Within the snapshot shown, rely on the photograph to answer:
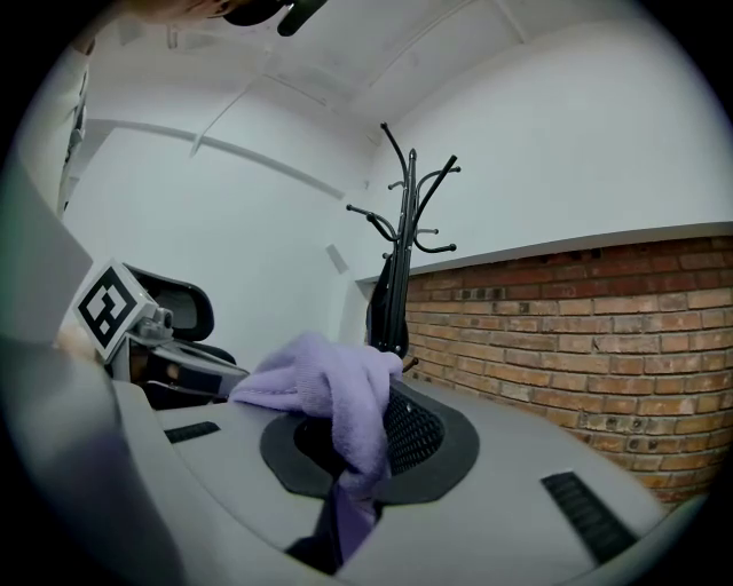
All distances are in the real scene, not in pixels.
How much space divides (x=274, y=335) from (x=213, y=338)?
36.9 centimetres

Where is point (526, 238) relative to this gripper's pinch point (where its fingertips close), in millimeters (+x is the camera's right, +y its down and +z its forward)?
(467, -211, 295)

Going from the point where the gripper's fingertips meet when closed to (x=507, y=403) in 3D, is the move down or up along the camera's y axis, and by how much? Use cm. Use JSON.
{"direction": "down", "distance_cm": 32.6}

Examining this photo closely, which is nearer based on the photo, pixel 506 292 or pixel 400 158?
pixel 400 158

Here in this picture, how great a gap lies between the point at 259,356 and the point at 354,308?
698 millimetres

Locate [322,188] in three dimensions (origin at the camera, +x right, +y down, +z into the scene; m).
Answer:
(-0.393, -0.826, 1.235)

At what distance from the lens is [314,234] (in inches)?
47.38

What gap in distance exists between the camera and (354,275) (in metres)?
1.202

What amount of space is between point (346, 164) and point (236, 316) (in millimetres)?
1479

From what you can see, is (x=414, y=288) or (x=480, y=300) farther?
(x=414, y=288)

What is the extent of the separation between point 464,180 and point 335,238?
87.9cm

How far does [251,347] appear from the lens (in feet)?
2.972

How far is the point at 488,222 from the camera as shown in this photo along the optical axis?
51.2 centimetres

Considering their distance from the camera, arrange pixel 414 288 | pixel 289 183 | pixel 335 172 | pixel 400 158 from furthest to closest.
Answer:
1. pixel 335 172
2. pixel 289 183
3. pixel 414 288
4. pixel 400 158

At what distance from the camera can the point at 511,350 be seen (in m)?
0.482

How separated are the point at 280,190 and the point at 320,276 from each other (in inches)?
27.59

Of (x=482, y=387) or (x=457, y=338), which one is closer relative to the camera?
(x=482, y=387)

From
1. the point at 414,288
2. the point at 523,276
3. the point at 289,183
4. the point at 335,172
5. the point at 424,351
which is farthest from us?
the point at 335,172

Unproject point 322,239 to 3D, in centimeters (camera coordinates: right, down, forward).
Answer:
(-36.9, -38.9, 124.0)

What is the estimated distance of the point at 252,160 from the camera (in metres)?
0.928

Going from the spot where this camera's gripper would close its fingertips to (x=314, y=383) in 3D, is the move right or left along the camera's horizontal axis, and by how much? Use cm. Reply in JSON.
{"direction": "left", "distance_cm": 2.0}

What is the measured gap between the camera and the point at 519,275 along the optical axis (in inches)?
20.23

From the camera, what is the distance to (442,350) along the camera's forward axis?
70.6 centimetres

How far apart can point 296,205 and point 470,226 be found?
114.1cm

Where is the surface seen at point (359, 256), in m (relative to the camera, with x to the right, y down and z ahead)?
(-0.089, -0.246, 1.209)

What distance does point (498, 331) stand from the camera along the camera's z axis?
0.536 meters

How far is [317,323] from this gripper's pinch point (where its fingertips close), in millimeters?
1140
